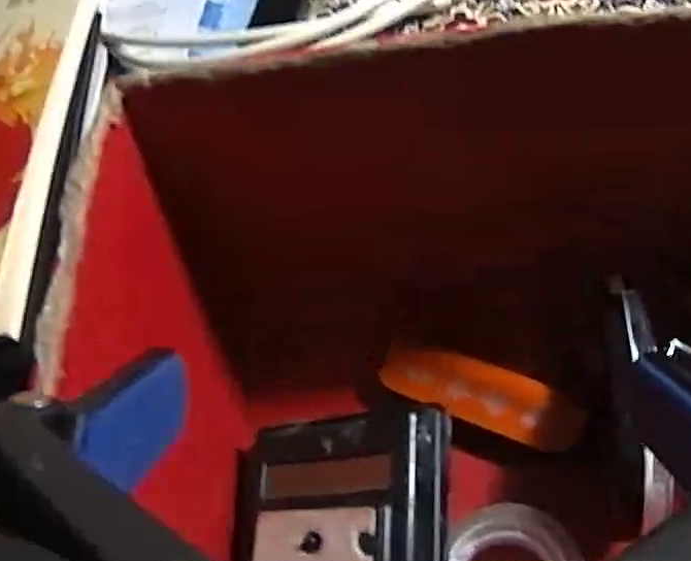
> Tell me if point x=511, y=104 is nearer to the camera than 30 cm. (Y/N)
Y
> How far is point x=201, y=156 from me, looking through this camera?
18.8 cm
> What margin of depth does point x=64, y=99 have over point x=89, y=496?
24.5 cm
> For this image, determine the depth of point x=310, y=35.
33.6 cm
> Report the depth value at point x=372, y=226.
21.1 cm
